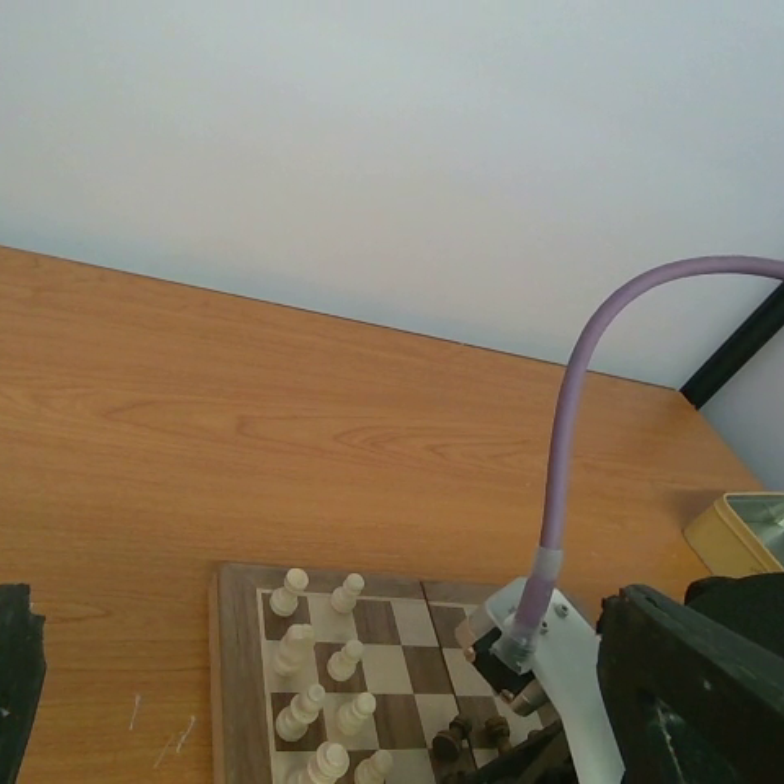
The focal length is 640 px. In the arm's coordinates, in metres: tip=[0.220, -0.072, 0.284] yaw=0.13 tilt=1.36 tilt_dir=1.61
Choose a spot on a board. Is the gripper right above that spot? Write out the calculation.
Board: at (414, 668)
Going straight down, the gripper lands: below the image
Offset right in the image ~ 0.156 m
Offset up in the image ~ 0.152 m
Image right, in the arm's axes = (cos(yaw), sin(yaw)) = (cos(0.13), sin(0.13)) = (0.992, 0.130)
Image up, in the arm's axes = (-sin(yaw), cos(yaw)) = (-0.130, 0.992)
Move = offset right * image right + offset up * image up = 0.156 * (0.992, 0.130) + 0.152 * (-0.130, 0.992) = (0.135, 0.171) m
Target = tip + move = (0.220, -0.072) + (0.135, 0.171) = (0.355, 0.099) m
Length of the move = sqrt(0.135**2 + 0.171**2) = 0.218 m
Lined up (within 0.02 m)? 0.218 >= 0.02, so no
